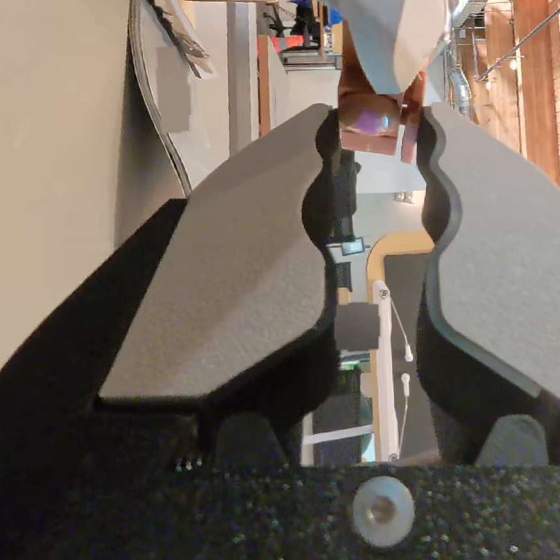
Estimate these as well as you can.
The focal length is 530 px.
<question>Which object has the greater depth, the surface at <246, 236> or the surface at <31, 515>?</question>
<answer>surface at <246, 236></answer>
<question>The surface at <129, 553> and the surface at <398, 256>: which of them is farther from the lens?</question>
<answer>surface at <398, 256></answer>
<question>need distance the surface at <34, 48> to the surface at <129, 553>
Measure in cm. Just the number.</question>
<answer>20.4</answer>
